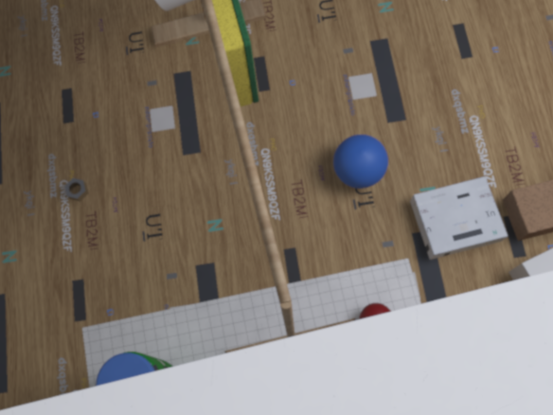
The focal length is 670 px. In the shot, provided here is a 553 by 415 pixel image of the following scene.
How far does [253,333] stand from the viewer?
2.688ft

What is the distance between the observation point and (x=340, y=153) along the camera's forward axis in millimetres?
823

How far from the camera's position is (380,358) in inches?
8.44

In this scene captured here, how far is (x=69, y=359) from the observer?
0.819 metres

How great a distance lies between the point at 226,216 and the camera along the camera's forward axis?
863 millimetres

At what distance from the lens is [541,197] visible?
0.813 meters

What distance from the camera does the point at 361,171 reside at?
81.1 centimetres

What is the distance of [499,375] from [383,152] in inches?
24.62

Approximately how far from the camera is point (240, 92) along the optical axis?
1.999 feet

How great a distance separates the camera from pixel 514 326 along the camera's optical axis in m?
0.216

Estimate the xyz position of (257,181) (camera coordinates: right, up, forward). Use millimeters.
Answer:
(-14, 18, 475)

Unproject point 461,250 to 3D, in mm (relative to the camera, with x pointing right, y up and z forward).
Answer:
(223, -52, 831)

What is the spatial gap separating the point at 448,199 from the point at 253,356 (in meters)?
0.652

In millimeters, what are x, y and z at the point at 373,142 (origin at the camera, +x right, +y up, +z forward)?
(116, 78, 819)
